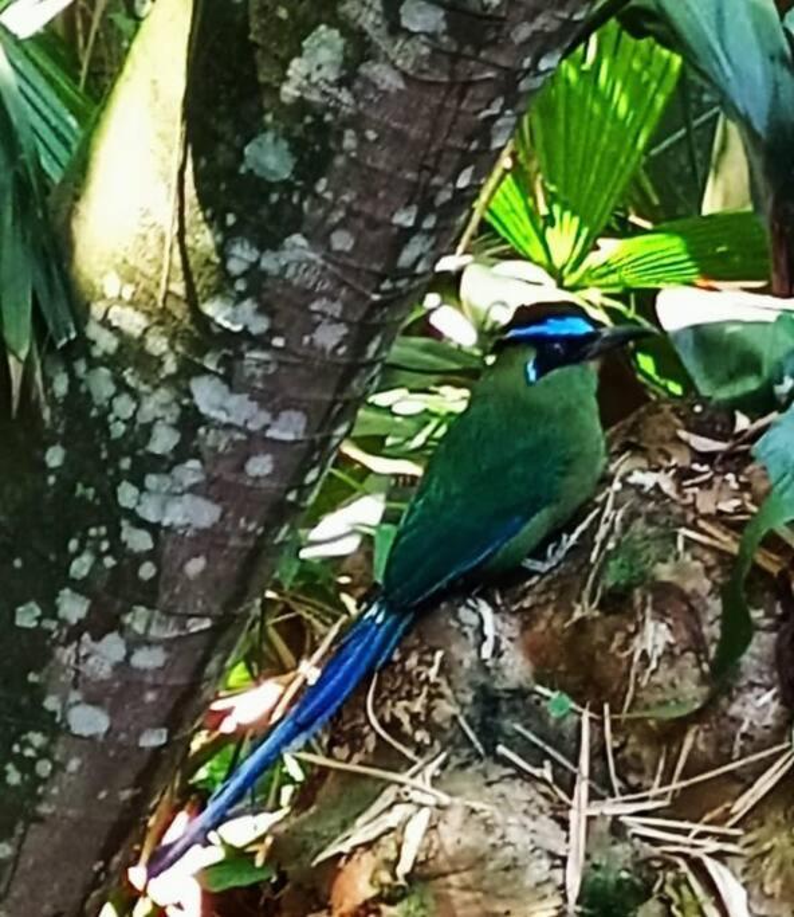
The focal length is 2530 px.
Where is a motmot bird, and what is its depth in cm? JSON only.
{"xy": [462, 513], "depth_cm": 134.5}
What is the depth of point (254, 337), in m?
1.05
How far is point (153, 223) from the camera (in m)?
1.05
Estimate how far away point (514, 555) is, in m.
1.30
